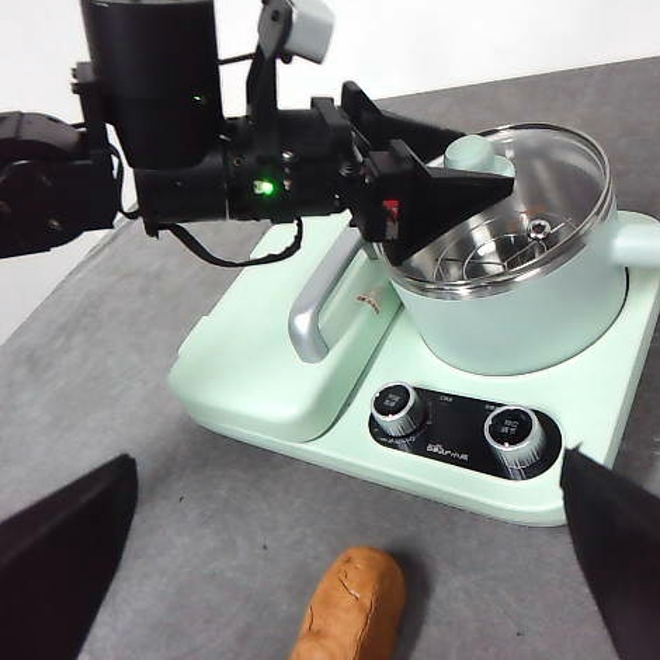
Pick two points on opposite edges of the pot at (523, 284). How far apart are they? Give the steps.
Physical size ≈ 15.0 cm
Opposite edges: (526, 123), (610, 324)
Size in pixels = sqrt((610 - 526)^2 + (324 - 123)^2) = 218 px
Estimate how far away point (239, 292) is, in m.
0.58
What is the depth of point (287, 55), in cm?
32.1
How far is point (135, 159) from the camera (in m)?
0.32
